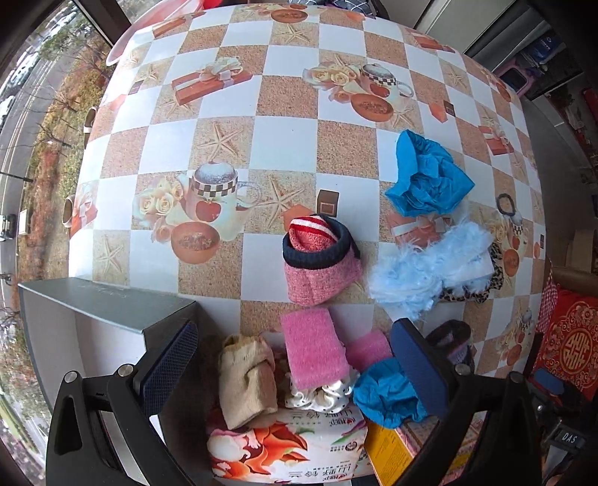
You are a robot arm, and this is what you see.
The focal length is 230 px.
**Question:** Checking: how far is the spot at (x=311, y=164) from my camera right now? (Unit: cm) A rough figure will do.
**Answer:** 21 centimetres

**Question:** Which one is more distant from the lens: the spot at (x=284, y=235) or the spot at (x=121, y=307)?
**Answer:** the spot at (x=284, y=235)

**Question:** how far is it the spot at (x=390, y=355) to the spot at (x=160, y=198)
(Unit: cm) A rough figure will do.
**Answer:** 28 centimetres

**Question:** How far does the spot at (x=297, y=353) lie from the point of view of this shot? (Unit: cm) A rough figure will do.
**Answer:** 17 centimetres

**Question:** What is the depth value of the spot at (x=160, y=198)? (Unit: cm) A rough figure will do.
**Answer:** 21 centimetres

